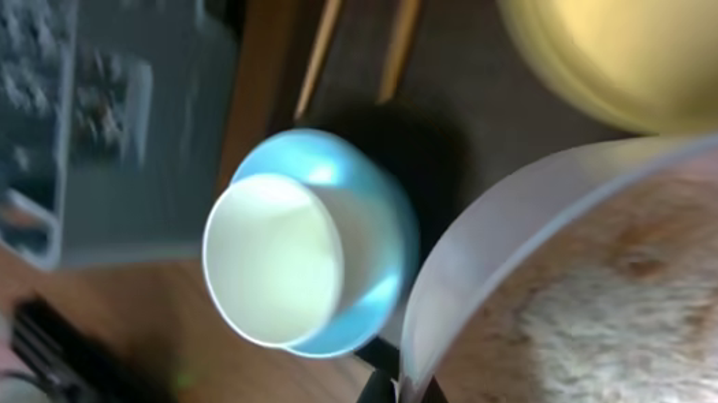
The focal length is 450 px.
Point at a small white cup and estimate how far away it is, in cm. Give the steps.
Position in the image: (274, 260)
Edge pixels: (273, 175), (273, 346)
Span in pixels = 346 − 175 = 171 px
True span ≈ 7.2 cm
Distance = focal length × true span ÷ span in pixels = 450 × 7.2 ÷ 171 = 18.9 cm
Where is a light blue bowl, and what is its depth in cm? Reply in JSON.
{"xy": [309, 156], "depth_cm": 21.9}
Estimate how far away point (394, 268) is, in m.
0.202
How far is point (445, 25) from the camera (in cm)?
22.7
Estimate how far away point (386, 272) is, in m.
0.197
